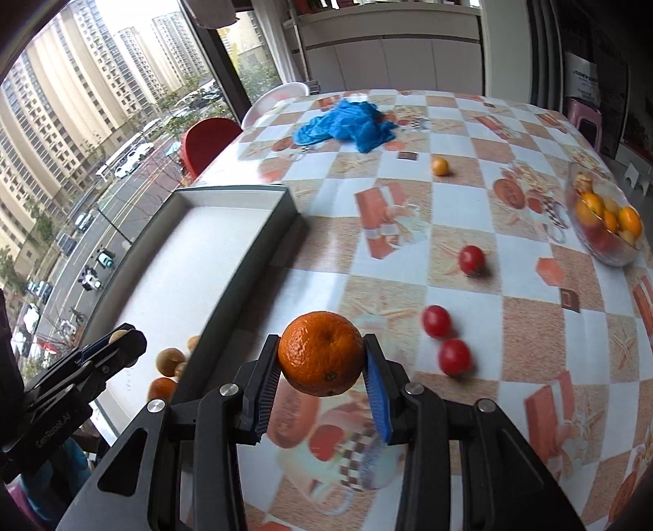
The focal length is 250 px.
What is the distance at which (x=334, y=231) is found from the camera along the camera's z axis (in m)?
0.235

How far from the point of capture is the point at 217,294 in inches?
8.94

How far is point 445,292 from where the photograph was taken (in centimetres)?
17.3

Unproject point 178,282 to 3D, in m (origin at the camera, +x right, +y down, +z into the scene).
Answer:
(-0.159, 0.003, 0.251)

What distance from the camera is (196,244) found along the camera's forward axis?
27.7 cm

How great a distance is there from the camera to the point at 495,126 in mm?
282

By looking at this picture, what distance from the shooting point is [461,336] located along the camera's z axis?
0.497 feet

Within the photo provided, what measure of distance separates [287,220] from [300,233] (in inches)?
0.77

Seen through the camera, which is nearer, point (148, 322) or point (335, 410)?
point (335, 410)

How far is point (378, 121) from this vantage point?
0.348m

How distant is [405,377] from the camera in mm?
87

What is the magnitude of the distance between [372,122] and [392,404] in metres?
0.351

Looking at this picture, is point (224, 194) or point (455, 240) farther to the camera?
point (224, 194)

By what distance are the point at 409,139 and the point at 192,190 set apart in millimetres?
315

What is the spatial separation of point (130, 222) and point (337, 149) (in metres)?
3.258

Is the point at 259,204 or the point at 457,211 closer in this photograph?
the point at 457,211

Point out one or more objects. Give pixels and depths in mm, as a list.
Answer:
- tray (196, 262): 259 mm
- orange (323, 353): 97 mm
- small yellow fruit (440, 166): 233 mm

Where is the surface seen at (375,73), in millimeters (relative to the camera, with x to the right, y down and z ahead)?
(331, -1223, 1096)
